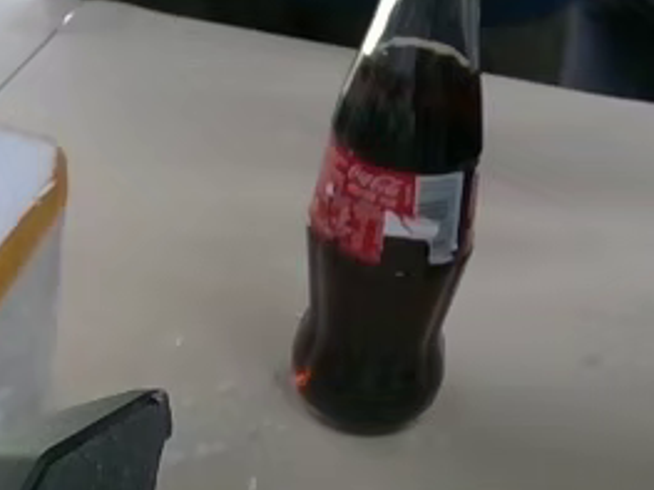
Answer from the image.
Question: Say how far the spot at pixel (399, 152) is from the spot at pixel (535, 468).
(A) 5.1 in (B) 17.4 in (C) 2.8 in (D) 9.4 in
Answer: (A) 5.1 in

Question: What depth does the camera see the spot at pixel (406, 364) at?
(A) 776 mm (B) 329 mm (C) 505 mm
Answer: (B) 329 mm

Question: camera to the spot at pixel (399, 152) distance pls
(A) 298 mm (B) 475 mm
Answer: (A) 298 mm

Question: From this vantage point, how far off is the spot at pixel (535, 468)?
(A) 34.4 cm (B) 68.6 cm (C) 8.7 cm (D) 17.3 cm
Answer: (A) 34.4 cm

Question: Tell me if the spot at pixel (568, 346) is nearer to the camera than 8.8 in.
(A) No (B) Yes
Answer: (A) No

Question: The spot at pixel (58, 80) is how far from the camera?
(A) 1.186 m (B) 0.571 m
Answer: (B) 0.571 m

